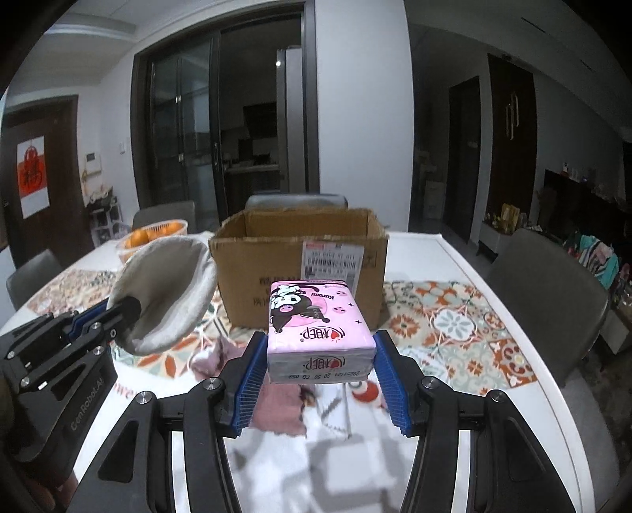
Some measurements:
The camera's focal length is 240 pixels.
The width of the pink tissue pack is 0.05 metres.
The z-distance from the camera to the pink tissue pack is 0.11 metres.
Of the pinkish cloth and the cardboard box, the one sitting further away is the cardboard box.
